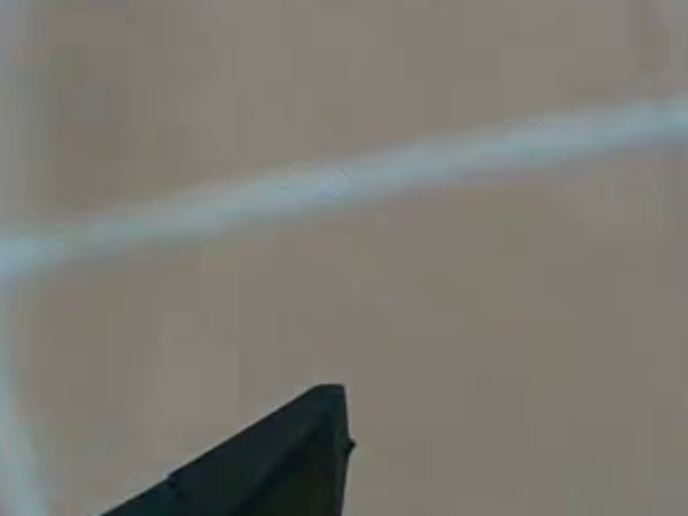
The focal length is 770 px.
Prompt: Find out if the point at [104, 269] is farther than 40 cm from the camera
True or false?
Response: False

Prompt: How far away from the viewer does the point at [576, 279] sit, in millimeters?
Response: 167 mm from the camera.

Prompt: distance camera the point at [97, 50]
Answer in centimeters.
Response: It's roughly 18.6 cm from the lens.

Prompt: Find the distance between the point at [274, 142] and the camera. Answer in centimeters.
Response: It's 17.9 cm away.

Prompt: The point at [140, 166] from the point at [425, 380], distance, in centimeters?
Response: About 8.3 cm.

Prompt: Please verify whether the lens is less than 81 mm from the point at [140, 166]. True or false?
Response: False

